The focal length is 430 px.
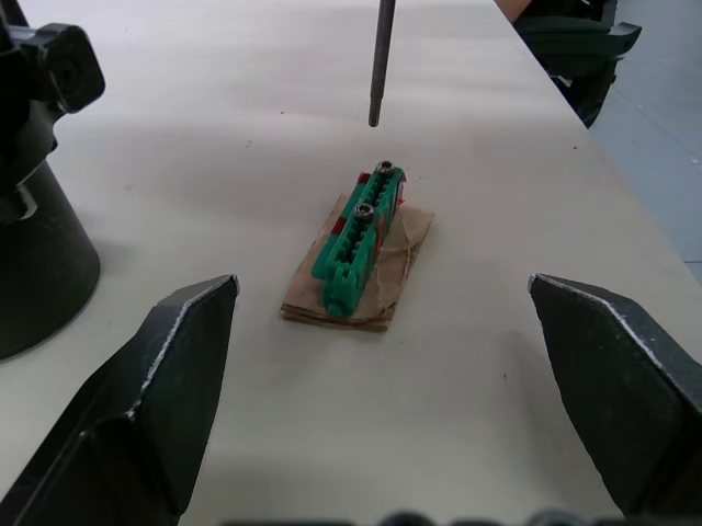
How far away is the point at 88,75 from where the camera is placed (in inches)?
3.10

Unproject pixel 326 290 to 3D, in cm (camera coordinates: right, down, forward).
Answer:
(-0.6, 0.7, 10.4)

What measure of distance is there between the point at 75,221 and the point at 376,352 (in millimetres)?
83

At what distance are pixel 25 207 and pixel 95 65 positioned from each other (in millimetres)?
31

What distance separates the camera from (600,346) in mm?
72

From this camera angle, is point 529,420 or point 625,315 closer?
point 625,315

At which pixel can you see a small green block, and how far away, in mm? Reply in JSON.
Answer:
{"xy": [362, 236], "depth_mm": 108}

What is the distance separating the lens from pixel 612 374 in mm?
69

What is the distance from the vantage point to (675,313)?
4.39 inches

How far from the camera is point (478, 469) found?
8.6 cm

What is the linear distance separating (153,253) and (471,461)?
0.103m

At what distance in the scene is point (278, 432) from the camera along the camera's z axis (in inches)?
3.58

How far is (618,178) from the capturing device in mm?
155

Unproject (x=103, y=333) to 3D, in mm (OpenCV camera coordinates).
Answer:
(-63, 18, 109)

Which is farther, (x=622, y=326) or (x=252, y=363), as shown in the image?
(x=252, y=363)

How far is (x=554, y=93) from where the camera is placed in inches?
8.07

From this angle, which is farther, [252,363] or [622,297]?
[252,363]
